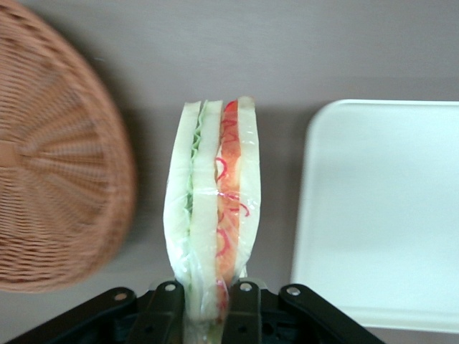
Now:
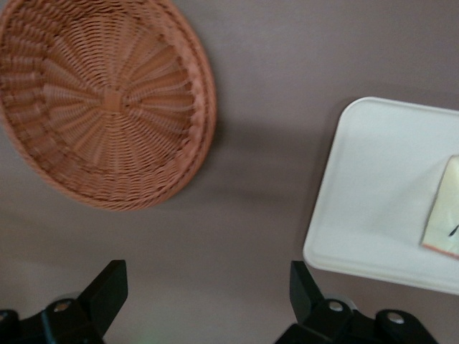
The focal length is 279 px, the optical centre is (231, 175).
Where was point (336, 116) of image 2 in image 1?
[302, 130]
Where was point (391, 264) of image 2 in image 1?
[409, 307]
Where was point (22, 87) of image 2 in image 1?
out of view
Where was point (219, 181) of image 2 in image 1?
hidden
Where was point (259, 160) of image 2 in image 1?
hidden
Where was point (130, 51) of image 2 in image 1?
[9, 86]
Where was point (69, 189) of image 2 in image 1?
out of view
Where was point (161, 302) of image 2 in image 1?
out of view
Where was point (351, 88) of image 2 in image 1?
[317, 90]
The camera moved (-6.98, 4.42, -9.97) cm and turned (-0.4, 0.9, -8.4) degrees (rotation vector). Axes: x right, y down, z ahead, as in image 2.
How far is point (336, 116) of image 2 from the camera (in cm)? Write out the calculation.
Match in image 1: (302, 130)
Lens distortion: small
Without the rotation = (302, 130) rotated by (0.4, -0.9, 8.4) degrees = (303, 139)
Parallax in x = 303 - 336 = -33 px
Pixels from centre = 303 - 231 = 72 px
Depth = (focal length × move right - pixels from centre × move ahead) / parallax = (279 × (-6.98) - 72 × (-9.97)) / (-33) = (-1947.42 - (-717.84)) / (-33) = -1229.58 / (-33) = 37.3 cm
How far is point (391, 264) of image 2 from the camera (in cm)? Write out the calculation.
Match in image 1: (409, 307)
Lens distortion: small
Without the rotation = (409, 307) rotated by (0.4, -0.9, 8.4) degrees = (382, 327)
Parallax in y = 327 - 264 = 63 px
Pixels from centre = 327 - 175 = 152 px
Depth = (focal length × move down - pixels from centre × move ahead) / parallax = (279 × 4.42 - 152 × (-9.97)) / 63 = (1233.18 - (-1515.44)) / 63 = 2748.62 / 63 = 43.6 cm
